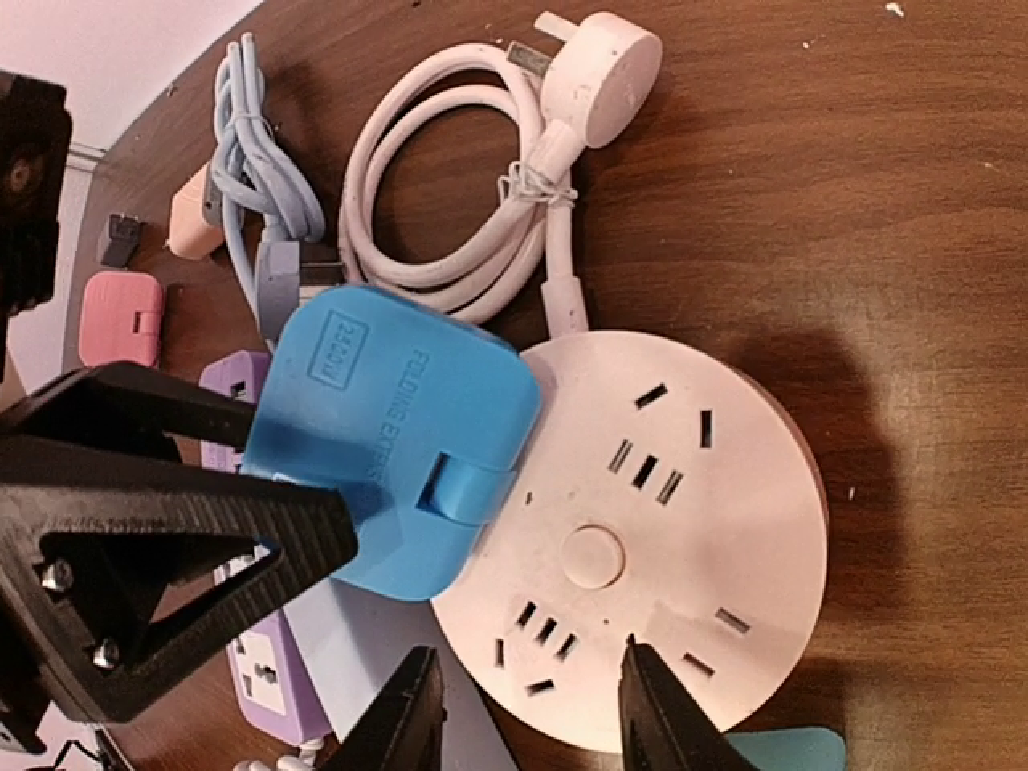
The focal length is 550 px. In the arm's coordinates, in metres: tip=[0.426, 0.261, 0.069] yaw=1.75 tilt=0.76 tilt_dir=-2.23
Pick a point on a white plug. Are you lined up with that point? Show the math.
White plug: pixel (598, 84)
Going straight down, the gripper lands at: (590, 635)
Offset right in the picture ≈ 0.011 m
Offset up in the picture ≈ 0.128 m
Picture right, in the arm's axes = (cos(yaw), sin(yaw)) = (cos(1.75), sin(1.75)) = (-0.178, 0.984)
Picture up, in the arm's axes = (-sin(yaw), cos(yaw)) = (-0.984, -0.178)
Move = offset right · picture right + offset up · picture up = 0.011 · (-0.178, 0.984) + 0.128 · (-0.984, -0.178) = (-0.128, -0.012) m
New position = tip + move = (0.426, 0.261) + (-0.128, -0.012) = (0.298, 0.249) m
Distance to move = √((-0.128)² + (-0.012)²) = 0.129 m
Lined up (within 0.02 m)? 0.129 ≥ 0.02, so no
